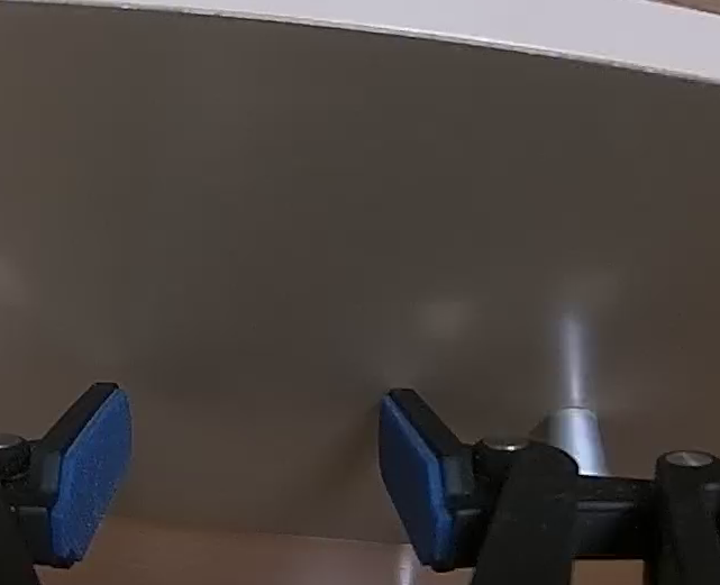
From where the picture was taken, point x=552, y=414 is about 16.4 cm away.
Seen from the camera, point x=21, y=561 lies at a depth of 7.4 cm.
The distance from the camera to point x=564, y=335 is 14.0 cm.
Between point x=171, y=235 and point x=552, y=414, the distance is 8.6 cm.
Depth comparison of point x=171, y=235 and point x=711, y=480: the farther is point x=171, y=235.
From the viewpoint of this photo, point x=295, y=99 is 10.2 cm away.
